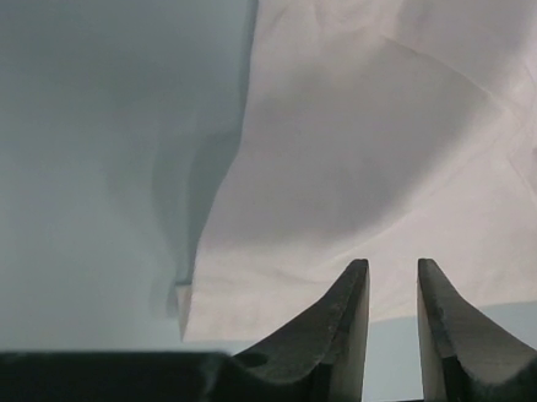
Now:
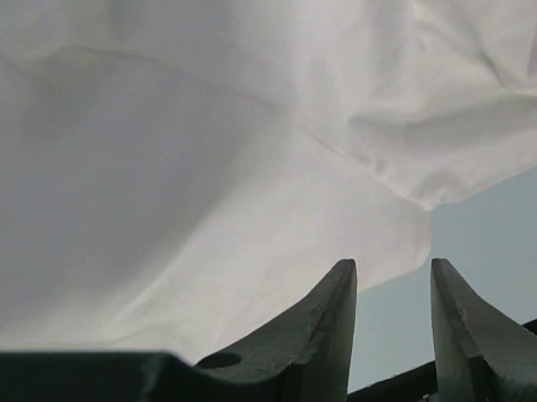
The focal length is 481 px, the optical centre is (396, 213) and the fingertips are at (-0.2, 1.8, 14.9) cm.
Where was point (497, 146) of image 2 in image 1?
out of view
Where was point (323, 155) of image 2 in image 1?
[508, 172]
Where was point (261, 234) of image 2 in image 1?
[437, 227]
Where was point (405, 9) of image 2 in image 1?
out of view
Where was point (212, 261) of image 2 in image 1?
[396, 239]
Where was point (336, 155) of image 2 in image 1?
[517, 176]
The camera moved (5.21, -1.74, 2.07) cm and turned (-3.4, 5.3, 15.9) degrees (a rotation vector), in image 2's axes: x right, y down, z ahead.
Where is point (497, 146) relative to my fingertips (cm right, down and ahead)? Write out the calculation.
Same point in image 1: out of view, so can't triangulate
Depth by eye ≈ 25.5 cm
Right of the camera = (x − centre x) × depth / focal length = (497 − 396) × 25.5 / 481 = 5.4 cm
Down from the camera = (y − centre y) × depth / focal length = (146 − 213) × 25.5 / 481 = -3.6 cm
Offset = (right, down, depth) − fingertips = (5.4, -3.6, 25.5) − (-0.2, 1.8, 14.9) = (5.6, -5.4, 10.6) cm
Between the fingers? no
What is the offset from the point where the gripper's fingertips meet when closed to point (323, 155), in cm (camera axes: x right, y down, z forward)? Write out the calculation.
Same point in image 1: (508, 172)
Lens distortion: small
With the camera's turn undone = (508, 172) rotated by (3.4, -5.3, -15.9) degrees = (444, 121)
Shift in x = 444 − 323 = 121 px
Pixels from centre = 444 − 396 = 48 px
Depth = (focal length × move right − pixels from centre × move ahead) / shift = (481 × 5.21 − 48 × 2.07) / 121 = (2506.01 − 99.36) / 121 = 2406.65 / 121 = 19.9 cm
Right of the camera = (x − centre x) × depth / focal length = (323 − 396) × 19.9 / 481 = -3.0 cm
Down from the camera = (y − centre y) × depth / focal length = (155 − 213) × 19.9 / 481 = -2.4 cm
Offset = (right, down, depth) − fingertips = (-3.0, -2.4, 19.9) − (-0.2, 1.8, 14.9) = (-2.8, -4.2, 5.0) cm
Between the fingers? no
